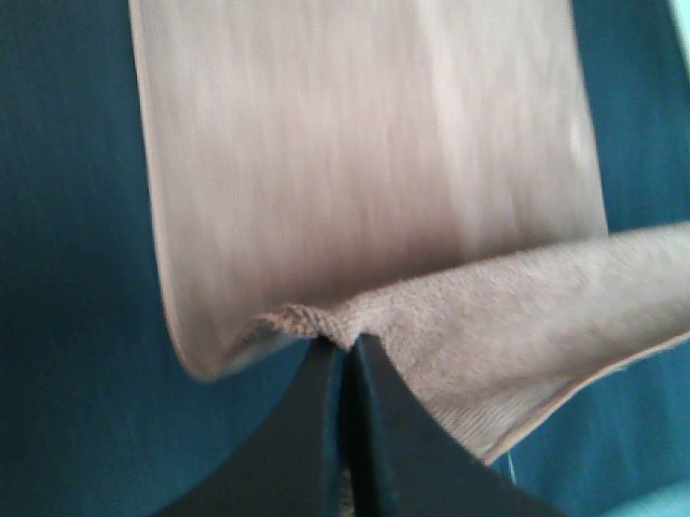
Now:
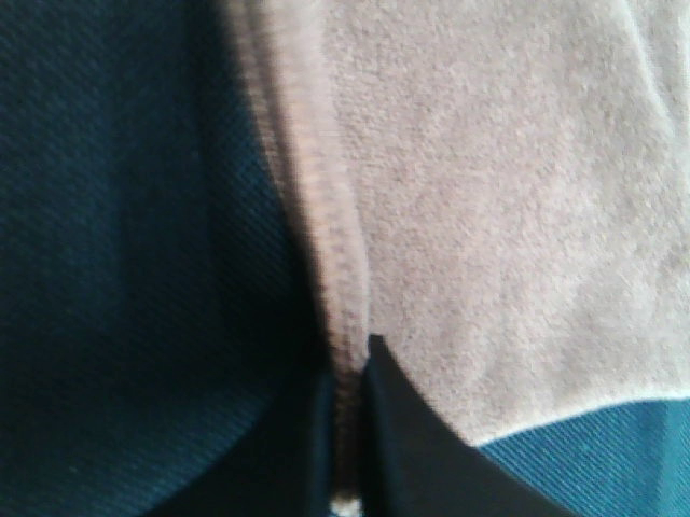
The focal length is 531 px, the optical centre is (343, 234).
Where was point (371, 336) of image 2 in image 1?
on the gripper
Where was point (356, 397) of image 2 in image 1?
on the gripper
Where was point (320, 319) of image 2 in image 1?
moved
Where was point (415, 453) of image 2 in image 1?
on the gripper
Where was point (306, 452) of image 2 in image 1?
on the gripper
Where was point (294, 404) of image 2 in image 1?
on the gripper
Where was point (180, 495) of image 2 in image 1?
on the gripper
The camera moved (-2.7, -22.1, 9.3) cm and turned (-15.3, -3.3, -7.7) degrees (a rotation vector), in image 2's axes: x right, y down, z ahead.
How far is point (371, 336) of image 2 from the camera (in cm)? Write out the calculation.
Same point in image 1: it moves with the camera, so can't triangulate
Estimated depth ≈ 11.6 cm
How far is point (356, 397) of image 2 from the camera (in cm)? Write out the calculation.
Same point in image 1: it moves with the camera, so can't triangulate
Estimated depth ≈ 10.9 cm
